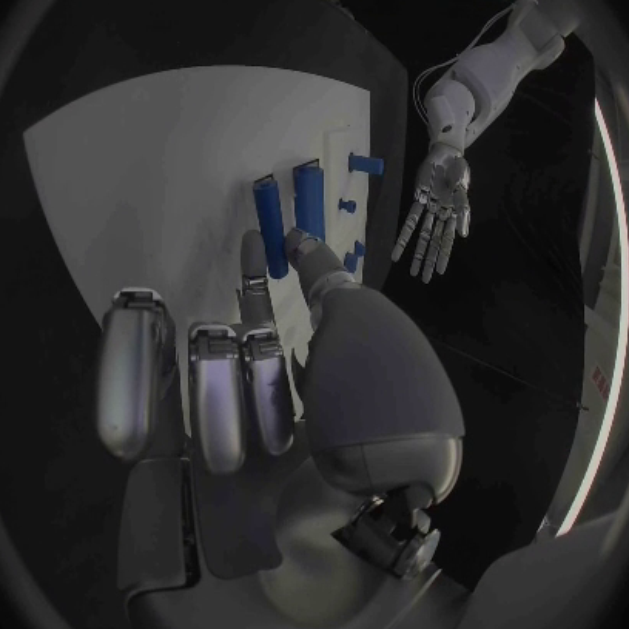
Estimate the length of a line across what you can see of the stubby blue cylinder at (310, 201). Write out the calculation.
Actual size ≈ 2.3 cm
Opposite edges: (294, 202), (322, 201)
Size in the image = √((322 − 294)² + (202 − 201)²) = 28 px
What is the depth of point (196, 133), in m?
0.10
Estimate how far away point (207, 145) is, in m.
0.11
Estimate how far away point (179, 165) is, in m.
0.10
